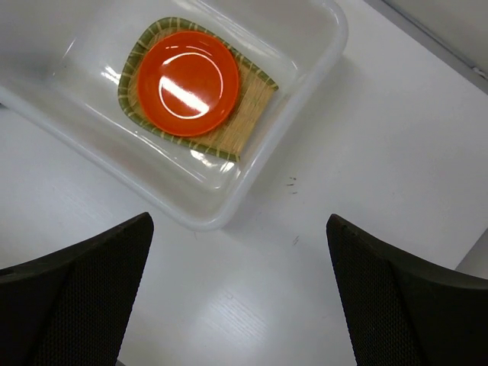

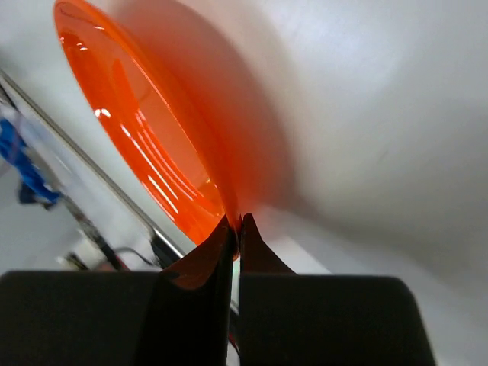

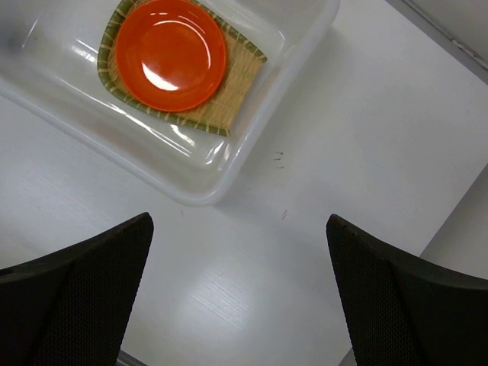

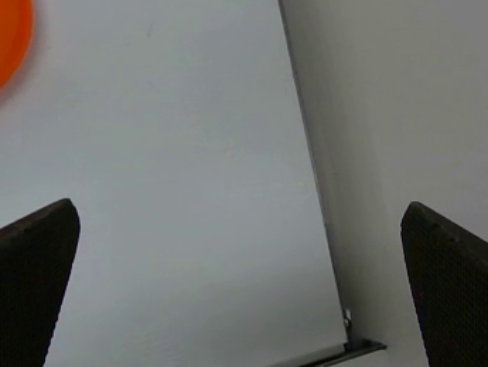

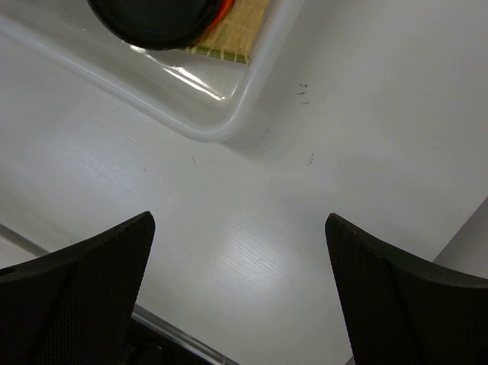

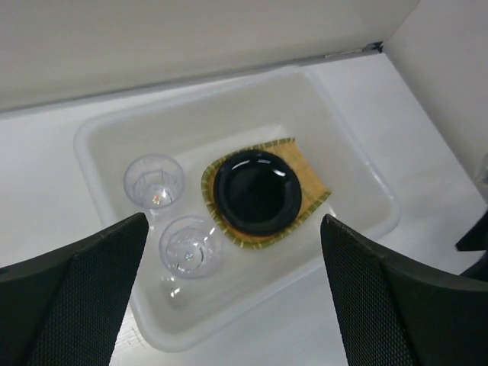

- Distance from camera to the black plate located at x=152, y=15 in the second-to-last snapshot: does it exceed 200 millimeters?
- Yep
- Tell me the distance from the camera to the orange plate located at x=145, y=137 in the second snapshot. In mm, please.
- 198 millimeters
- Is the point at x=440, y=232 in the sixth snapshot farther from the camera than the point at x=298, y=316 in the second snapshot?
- Yep
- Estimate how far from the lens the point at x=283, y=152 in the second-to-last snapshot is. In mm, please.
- 409 millimeters
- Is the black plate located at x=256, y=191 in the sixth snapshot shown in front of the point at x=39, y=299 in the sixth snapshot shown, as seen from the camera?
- Nope
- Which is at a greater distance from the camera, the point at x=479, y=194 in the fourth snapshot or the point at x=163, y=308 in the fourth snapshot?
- The point at x=163, y=308 in the fourth snapshot
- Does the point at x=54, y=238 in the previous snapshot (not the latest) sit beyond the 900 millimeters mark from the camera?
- Nope
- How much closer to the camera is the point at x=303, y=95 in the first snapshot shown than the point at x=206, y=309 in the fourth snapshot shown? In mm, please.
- 60 millimeters
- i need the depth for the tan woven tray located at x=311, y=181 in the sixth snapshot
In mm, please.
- 537 millimeters
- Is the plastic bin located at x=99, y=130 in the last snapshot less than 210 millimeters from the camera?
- Nope
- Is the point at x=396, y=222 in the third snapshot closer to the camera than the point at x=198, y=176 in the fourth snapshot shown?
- Nope
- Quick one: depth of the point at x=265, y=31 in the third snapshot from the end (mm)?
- 457 millimeters
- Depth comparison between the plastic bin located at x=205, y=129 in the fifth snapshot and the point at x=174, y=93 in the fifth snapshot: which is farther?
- The point at x=174, y=93 in the fifth snapshot
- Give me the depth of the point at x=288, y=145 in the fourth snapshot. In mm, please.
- 450 millimeters
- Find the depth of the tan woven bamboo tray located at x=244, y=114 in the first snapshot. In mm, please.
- 436 millimeters
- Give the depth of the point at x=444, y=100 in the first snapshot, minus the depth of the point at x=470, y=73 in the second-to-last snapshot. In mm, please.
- 89 millimeters
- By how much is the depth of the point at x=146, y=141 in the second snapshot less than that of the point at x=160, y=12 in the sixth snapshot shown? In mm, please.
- 234 millimeters
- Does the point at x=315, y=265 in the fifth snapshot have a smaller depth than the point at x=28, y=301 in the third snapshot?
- Nope
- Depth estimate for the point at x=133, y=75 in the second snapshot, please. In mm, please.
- 163 millimeters
